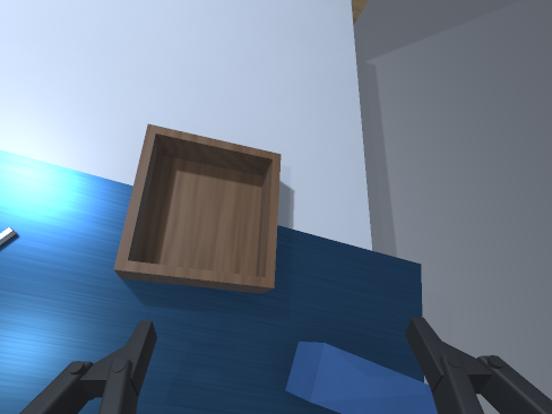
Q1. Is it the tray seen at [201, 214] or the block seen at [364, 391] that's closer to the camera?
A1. The block.

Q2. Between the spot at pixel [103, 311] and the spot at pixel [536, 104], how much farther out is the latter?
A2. About 69.6 inches.

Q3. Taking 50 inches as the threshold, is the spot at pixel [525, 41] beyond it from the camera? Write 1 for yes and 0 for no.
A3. 1

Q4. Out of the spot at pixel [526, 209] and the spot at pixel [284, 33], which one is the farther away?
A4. The spot at pixel [526, 209].

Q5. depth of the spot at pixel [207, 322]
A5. About 8.2 inches.

